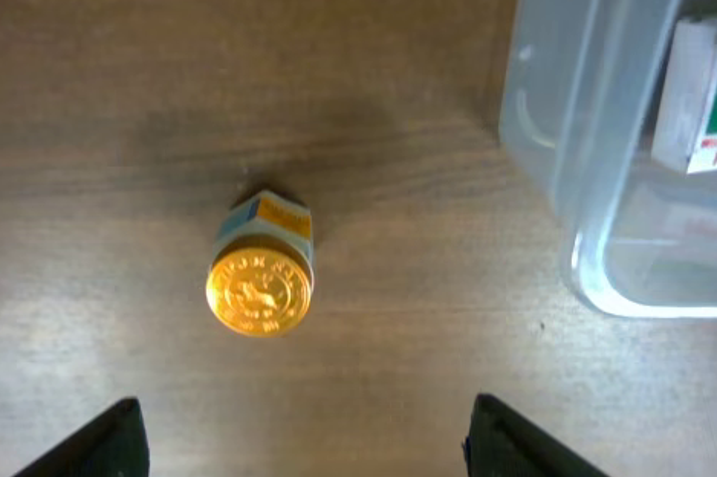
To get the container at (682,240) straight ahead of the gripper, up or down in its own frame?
down
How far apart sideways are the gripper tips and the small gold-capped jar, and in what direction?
0.018m to the left
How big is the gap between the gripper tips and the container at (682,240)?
approximately 0.221m
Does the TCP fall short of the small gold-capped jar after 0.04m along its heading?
yes
